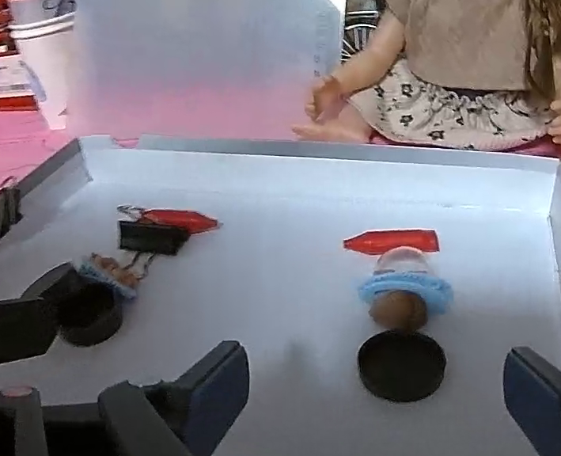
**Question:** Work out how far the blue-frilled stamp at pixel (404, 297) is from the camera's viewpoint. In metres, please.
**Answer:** 0.236

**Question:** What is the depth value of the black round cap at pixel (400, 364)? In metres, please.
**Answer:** 0.216

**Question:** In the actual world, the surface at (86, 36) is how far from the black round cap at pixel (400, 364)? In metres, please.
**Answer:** 0.372

